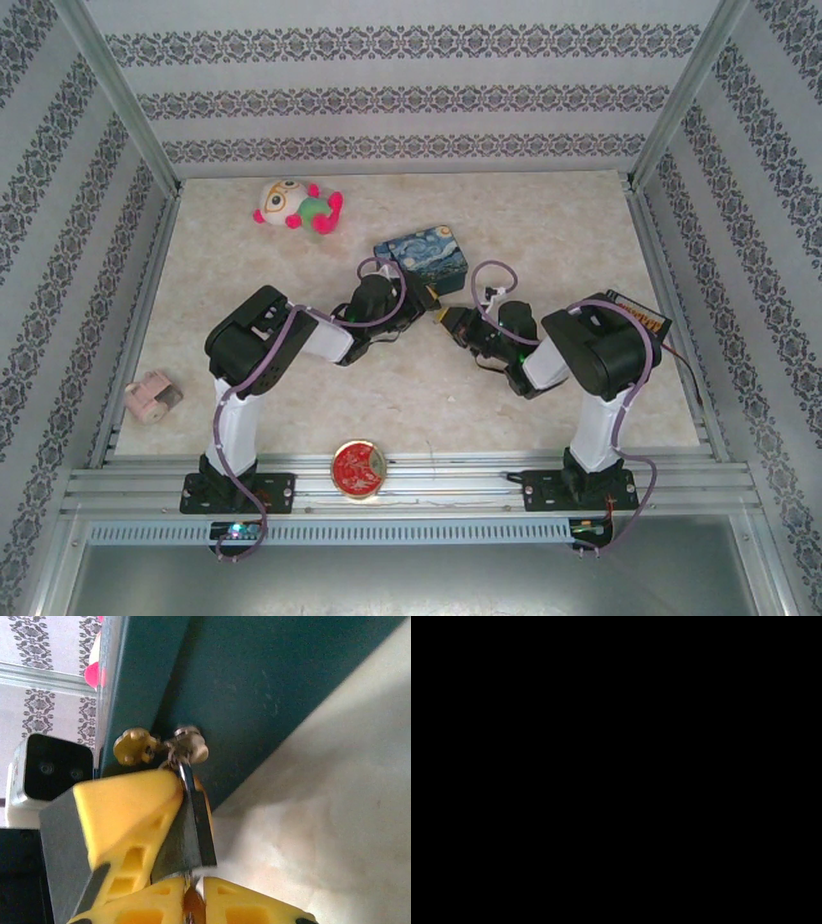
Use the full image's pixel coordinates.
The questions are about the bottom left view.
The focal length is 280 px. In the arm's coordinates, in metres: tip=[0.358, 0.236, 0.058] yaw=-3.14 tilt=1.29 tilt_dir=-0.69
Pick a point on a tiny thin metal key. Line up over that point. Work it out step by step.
Tiny thin metal key: at (191, 905)
Spot straight below the gripper: (298, 882)
Gap right in the image ≈ 0.003 m
Gap up in the image ≈ -0.004 m
Image right, in the arm's axes = (cos(yaw), sin(yaw)) = (cos(-3.14), sin(-3.14)) = (-1.000, -0.002)
Image up, in the arm's axes = (-sin(yaw), cos(yaw)) = (0.002, -1.000)
Move = gap right * image right + gap up * image up = 0.003 * (-1.000, -0.002) + (-0.004) * (0.002, -1.000) = (-0.003, 0.004) m
New position = tip + move = (0.358, 0.236) + (-0.003, 0.004) = (0.355, 0.240) m
Distance to move = sqrt((-0.003)^2 + 0.004^2) = 0.005 m
Lined up before moving (within 0.02 m)? 0.005 < 0.02, so yes
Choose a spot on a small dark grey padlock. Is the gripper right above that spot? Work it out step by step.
Small dark grey padlock: at (193, 833)
Spot straight below the gripper: (298, 882)
Gap right in the image ≈ 0.007 m (measured in the arm's xy plane; from this camera angle, the point appears left of the landing spot)
Gap up in the image ≈ 0.019 m
Image right, in the arm's axes = (cos(yaw), sin(yaw)) = (cos(-3.14), sin(-3.14)) = (-1.000, -0.002)
Image up, in the arm's axes = (-sin(yaw), cos(yaw)) = (0.002, -1.000)
Move = gap right * image right + gap up * image up = 0.007 * (-1.000, -0.002) + 0.019 * (0.002, -1.000) = (-0.007, -0.019) m
New position = tip + move = (0.358, 0.236) + (-0.007, -0.019) = (0.351, 0.217) m
Distance to move = sqrt((-0.007)^2 + (-0.019)^2) = 0.02025 m
Lined up (within 0.02 m)? 0.02025 >= 0.02, so no
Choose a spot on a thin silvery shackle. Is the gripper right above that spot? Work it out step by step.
Thin silvery shackle: at (186, 773)
Spot straight below the gripper: (298, 882)
Gap right in the image ≈ 0.000 m
Gap up in the image ≈ 0.041 m
Image right, in the arm's axes = (cos(yaw), sin(yaw)) = (cos(-3.14), sin(-3.14)) = (-1.000, -0.002)
Image up, in the arm's axes = (-sin(yaw), cos(yaw)) = (0.002, -1.000)
Move = gap right * image right + gap up * image up = 0.000 * (-1.000, -0.002) + 0.041 * (0.002, -1.000) = (0.000, -0.041) m
New position = tip + move = (0.358, 0.236) + (0.000, -0.041) = (0.358, 0.195) m
Distance to move = sqrt(0.000^2 + (-0.041)^2) = 0.041 m
Lined up (within 0.02 m)? 0.041 >= 0.02, so no
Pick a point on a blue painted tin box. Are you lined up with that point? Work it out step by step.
Blue painted tin box: at (261, 679)
Spot straight below the gripper: (298, 882)
Gap right in the image ≈ 0.027 m (measured in the arm's xy plane; from this camera angle, the point appears left of the landing spot)
Gap up in the image ≈ 0.067 m
Image right, in the arm's axes = (cos(yaw), sin(yaw)) = (cos(-3.14), sin(-3.14)) = (-1.000, -0.002)
Image up, in the arm's axes = (-sin(yaw), cos(yaw)) = (0.002, -1.000)
Move = gap right * image right + gap up * image up = 0.027 * (-1.000, -0.002) + 0.067 * (0.002, -1.000) = (-0.027, -0.067) m
New position = tip + move = (0.358, 0.236) + (-0.027, -0.067) = (0.331, 0.169) m
Distance to move = sqrt((-0.027)^2 + (-0.067)^2) = 0.072 m
Lined up (within 0.02 m)? 0.072 >= 0.02, so no
